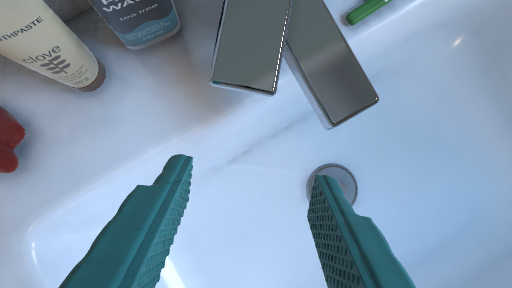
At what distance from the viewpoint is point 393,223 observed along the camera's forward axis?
0.475 meters

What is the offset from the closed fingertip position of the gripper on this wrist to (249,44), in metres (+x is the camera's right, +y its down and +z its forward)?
(-0.001, -0.074, 0.005)

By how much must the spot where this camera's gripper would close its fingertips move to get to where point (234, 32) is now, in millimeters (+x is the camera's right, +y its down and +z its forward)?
(-9, -80, 5)

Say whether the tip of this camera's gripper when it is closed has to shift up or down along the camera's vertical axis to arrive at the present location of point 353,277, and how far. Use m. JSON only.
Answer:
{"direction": "down", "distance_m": 0.019}

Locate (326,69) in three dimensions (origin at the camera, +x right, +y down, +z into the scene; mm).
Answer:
(47, -49, 271)

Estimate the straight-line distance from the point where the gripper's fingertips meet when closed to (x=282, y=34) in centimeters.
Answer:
8.1

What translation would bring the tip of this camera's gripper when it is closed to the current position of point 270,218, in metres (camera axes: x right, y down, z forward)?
(0.019, 0.063, 0.259)

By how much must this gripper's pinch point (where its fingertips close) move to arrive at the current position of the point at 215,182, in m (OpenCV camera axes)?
(-0.043, 0.021, 0.253)

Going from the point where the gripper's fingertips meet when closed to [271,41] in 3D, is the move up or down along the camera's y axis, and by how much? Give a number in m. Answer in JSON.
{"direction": "up", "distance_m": 0.075}

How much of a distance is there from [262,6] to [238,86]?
0.145ft

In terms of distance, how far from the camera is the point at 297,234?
18.44 inches

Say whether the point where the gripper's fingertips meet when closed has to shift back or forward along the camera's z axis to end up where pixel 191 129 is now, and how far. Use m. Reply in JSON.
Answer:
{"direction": "forward", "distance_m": 0.154}

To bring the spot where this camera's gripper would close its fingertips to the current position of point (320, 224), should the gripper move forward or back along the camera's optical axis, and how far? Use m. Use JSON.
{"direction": "back", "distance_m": 0.030}

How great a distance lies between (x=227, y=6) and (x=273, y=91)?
0.050 meters

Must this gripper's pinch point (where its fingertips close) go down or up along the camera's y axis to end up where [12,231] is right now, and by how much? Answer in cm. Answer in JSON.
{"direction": "down", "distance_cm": 5.2}

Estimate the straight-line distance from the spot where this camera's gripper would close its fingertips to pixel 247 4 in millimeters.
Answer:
95

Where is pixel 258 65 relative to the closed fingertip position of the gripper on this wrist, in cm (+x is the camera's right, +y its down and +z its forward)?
(0.4, -6.3, 0.5)

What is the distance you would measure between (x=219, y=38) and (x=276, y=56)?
1.22 inches

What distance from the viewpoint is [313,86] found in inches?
10.62

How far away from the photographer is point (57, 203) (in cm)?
35.0
